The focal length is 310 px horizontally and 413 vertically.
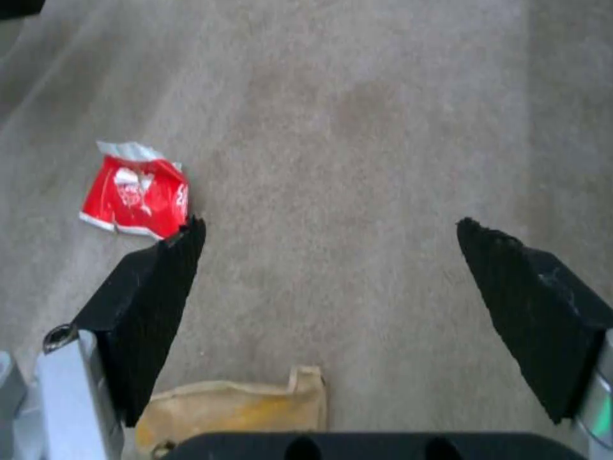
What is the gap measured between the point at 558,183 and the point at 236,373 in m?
0.40

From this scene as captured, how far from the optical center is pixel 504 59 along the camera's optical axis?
44.7cm

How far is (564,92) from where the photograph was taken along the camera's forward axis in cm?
41.2

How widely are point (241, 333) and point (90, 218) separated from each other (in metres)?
0.24

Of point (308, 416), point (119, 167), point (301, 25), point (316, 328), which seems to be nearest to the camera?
point (308, 416)

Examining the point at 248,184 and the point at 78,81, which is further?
the point at 78,81

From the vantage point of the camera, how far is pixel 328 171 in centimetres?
40.6

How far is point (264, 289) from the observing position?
0.35 m

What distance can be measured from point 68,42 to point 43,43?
0.165ft

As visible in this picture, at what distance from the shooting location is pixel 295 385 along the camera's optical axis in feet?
0.89

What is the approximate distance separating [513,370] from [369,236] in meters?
0.17

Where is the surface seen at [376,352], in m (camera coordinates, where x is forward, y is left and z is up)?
(0.316, -0.071, -0.093)

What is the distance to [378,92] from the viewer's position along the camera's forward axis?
1.476 feet

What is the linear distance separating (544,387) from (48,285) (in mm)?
492

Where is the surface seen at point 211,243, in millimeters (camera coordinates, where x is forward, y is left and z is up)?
(384, 119, -12)

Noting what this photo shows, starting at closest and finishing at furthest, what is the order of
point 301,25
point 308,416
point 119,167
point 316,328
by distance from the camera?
point 308,416 → point 316,328 → point 119,167 → point 301,25

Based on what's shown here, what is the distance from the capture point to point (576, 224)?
1.123 feet

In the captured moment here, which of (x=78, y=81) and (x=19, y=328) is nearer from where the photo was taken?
(x=19, y=328)

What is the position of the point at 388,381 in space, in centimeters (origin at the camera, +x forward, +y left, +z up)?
(30.4, -8.0, -11.1)

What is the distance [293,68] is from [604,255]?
0.43 metres

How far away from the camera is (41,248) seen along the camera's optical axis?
0.41 m

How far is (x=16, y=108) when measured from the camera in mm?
523

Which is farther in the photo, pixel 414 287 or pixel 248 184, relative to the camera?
pixel 248 184
